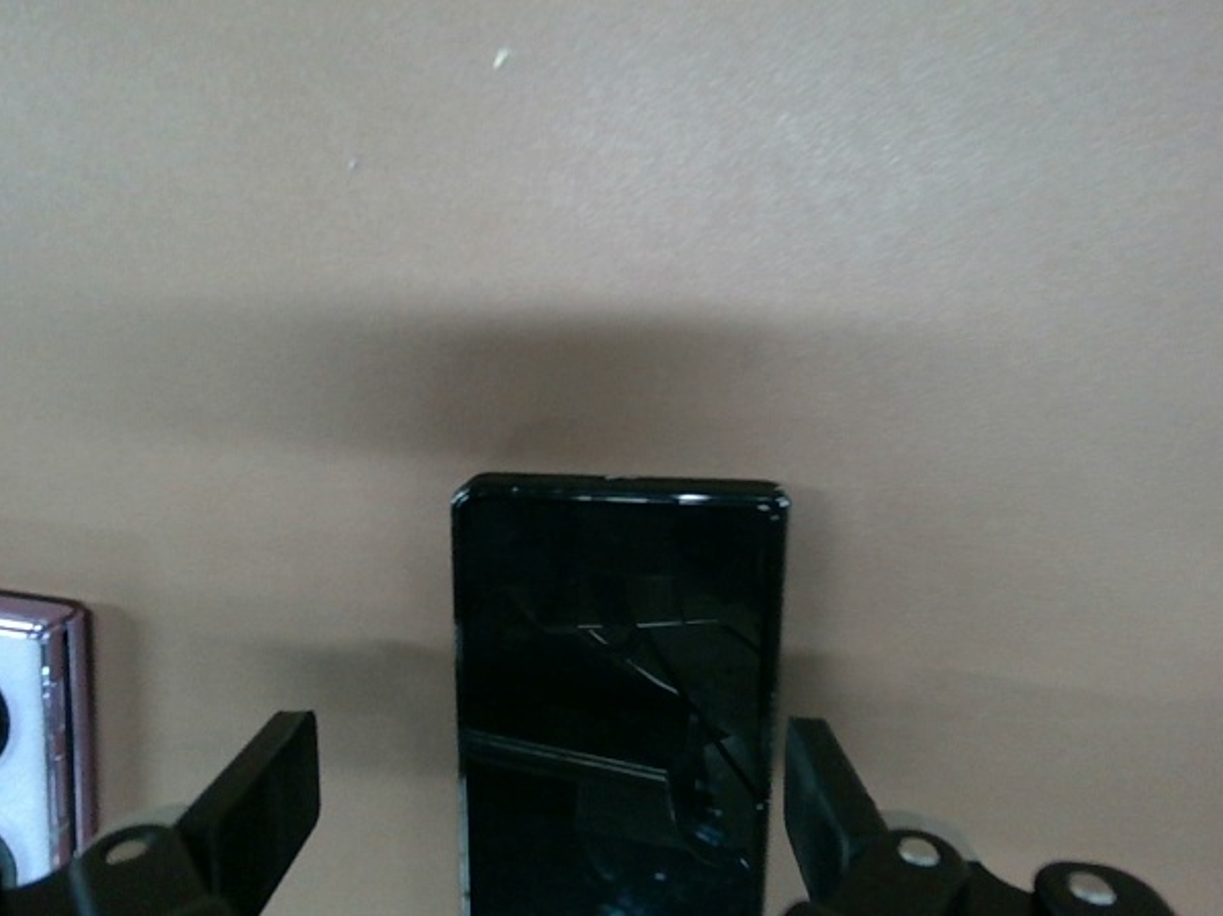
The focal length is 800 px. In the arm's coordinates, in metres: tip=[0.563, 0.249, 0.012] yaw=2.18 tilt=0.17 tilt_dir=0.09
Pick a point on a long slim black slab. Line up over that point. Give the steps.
Long slim black slab: at (618, 694)
Spot straight below the gripper: (558, 713)
Offset right in the image: about 0.013 m
Offset up in the image: about 0.005 m
Image right, in the arm's axes = (cos(yaw), sin(yaw)) = (cos(2.18), sin(2.18)) = (-0.572, 0.820)
Image up, in the arm's axes = (-sin(yaw), cos(yaw)) = (-0.820, -0.572)
Move = offset right * image right + offset up * image up = 0.013 * (-0.572, 0.820) + 0.005 * (-0.820, -0.572) = (-0.012, 0.008) m
New position = tip + move = (0.563, 0.249) + (-0.012, 0.008) = (0.551, 0.257) m
Length of the move = sqrt((-0.012)^2 + 0.008^2) = 0.014 m
Lined up already (within 0.02 m)? 0.014 < 0.02, so yes
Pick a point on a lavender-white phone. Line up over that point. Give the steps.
Lavender-white phone: at (5, 720)
Spot straight below the gripper: (558, 713)
Offset right in the image: about -0.127 m
Offset up in the image: about -0.004 m
Image right, in the arm's axes = (cos(yaw), sin(yaw)) = (cos(2.18), sin(2.18)) = (-0.572, 0.820)
Image up, in the arm's axes = (-sin(yaw), cos(yaw)) = (-0.820, -0.572)
Move = offset right * image right + offset up * image up = -0.127 * (-0.572, 0.820) + (-0.004) * (-0.820, -0.572) = (0.076, -0.102) m
New position = tip + move = (0.563, 0.249) + (0.076, -0.102) = (0.639, 0.147) m
Length of the move = sqrt(0.076^2 + (-0.102)^2) = 0.127 m
Lined up already (within 0.02 m)? 0.127 >= 0.02, so no
